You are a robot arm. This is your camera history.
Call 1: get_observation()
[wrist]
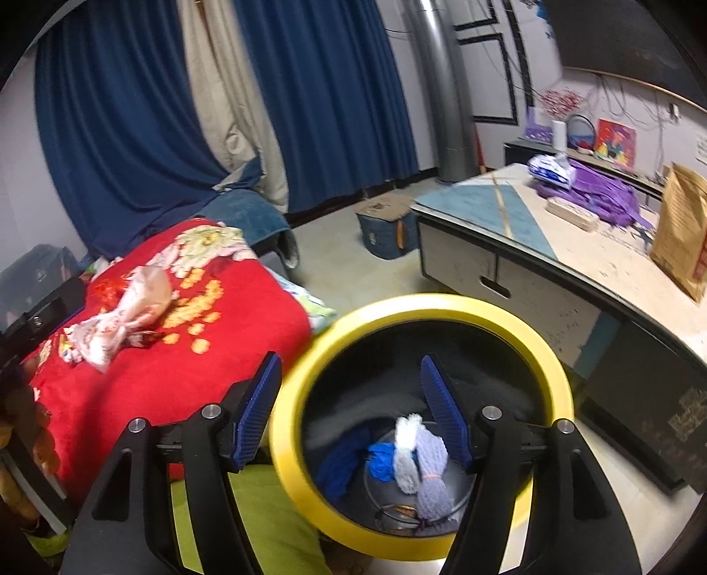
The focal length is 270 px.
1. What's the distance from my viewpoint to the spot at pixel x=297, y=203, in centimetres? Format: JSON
{"answer_cm": 190.2}
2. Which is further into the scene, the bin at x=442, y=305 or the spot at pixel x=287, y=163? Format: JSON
{"answer": "spot at pixel x=287, y=163"}
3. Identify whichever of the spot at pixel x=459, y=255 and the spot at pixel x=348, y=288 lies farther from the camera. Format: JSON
{"answer": "spot at pixel x=348, y=288"}
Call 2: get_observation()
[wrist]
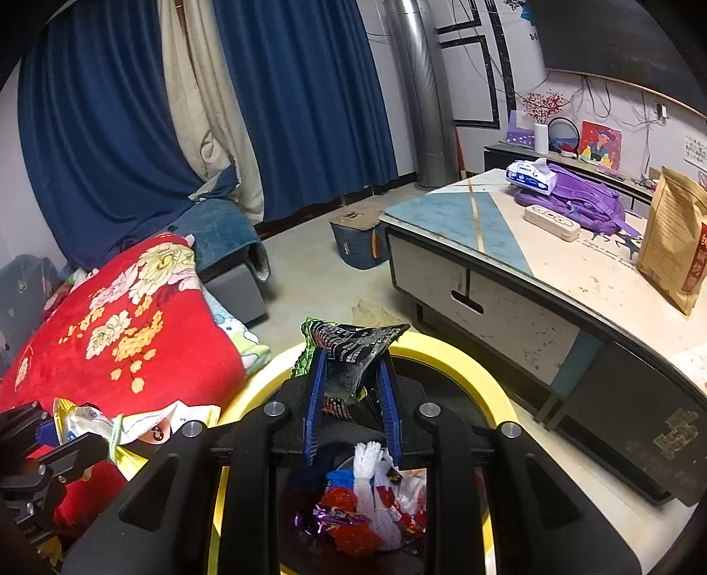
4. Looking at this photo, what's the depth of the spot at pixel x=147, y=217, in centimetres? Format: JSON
{"answer_cm": 131.5}
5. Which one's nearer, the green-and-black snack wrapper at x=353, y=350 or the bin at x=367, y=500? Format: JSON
{"answer": "green-and-black snack wrapper"}
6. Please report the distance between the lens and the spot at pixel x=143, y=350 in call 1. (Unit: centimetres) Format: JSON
{"answer_cm": 23.1}
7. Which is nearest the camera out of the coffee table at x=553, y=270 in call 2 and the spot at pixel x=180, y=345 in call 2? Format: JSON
{"answer": "spot at pixel x=180, y=345 in call 2"}
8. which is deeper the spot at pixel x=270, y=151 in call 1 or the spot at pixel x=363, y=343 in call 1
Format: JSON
{"answer": "spot at pixel x=270, y=151 in call 1"}
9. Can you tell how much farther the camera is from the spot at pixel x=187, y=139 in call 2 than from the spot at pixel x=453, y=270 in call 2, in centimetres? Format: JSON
{"answer_cm": 60.3}
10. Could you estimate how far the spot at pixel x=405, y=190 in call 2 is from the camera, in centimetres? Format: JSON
{"answer_cm": 220.1}
